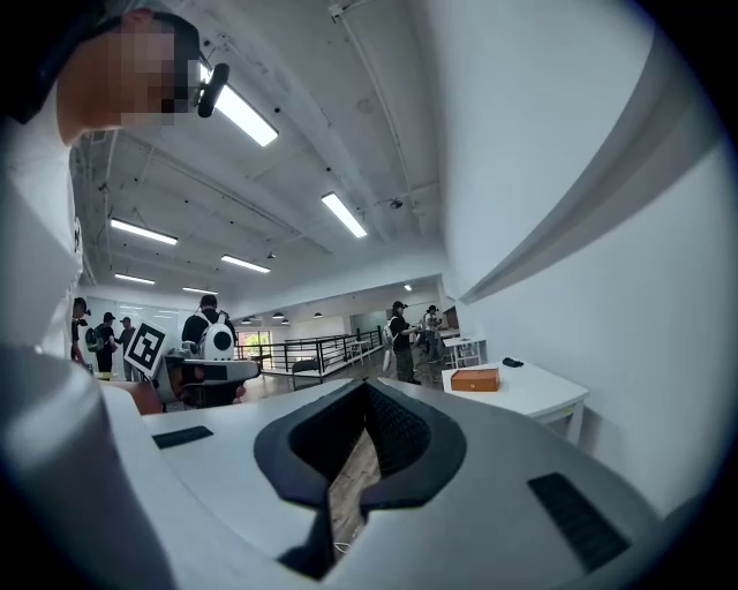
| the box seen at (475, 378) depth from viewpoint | 0.77 m |
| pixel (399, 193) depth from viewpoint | 2.73 m |
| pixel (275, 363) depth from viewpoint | 5.12 m |
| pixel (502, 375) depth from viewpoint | 0.85 m |
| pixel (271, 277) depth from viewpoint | 5.35 m |
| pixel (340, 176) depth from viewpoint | 2.11 m |
